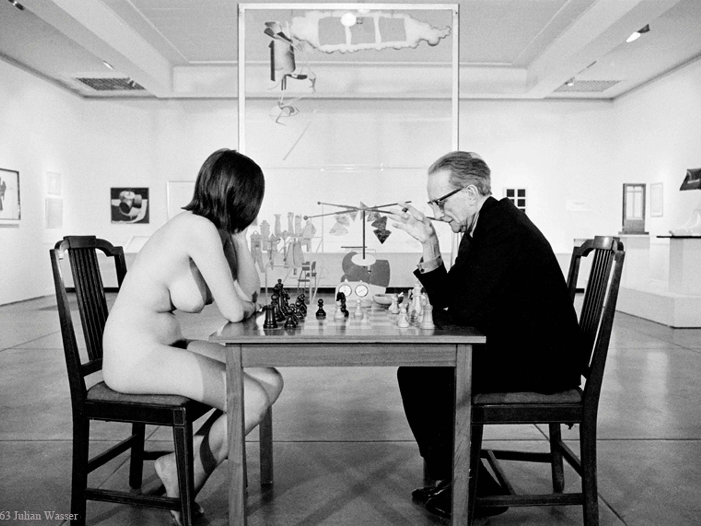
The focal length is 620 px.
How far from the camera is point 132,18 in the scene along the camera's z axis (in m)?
7.58

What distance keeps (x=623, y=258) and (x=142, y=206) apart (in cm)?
975

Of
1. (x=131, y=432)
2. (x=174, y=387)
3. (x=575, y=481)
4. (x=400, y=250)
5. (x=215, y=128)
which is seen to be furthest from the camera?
(x=215, y=128)

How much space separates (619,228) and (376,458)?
364 inches

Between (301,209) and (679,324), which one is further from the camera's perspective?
(301,209)

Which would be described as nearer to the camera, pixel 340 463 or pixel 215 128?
pixel 340 463

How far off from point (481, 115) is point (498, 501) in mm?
9348

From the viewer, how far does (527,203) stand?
10683 mm

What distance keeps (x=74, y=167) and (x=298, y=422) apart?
8660 mm

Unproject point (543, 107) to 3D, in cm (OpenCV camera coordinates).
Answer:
(331, -266, 1064)

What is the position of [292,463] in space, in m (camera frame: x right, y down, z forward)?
(-0.25, 0.85, 2.63)

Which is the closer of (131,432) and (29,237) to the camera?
(131,432)

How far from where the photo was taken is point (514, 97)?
10179 mm

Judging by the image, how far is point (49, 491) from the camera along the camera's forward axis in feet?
7.64

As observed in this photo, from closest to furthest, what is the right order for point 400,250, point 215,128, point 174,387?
point 174,387, point 400,250, point 215,128

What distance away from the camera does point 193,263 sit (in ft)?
6.70

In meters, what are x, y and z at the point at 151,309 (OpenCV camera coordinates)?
(-0.64, 0.15, 1.97)

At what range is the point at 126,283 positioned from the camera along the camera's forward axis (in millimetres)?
1974

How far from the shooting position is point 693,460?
268 centimetres

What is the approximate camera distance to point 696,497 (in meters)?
2.30

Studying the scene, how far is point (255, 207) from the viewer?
207cm

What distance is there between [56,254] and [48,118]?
8635mm

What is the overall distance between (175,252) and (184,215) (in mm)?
128
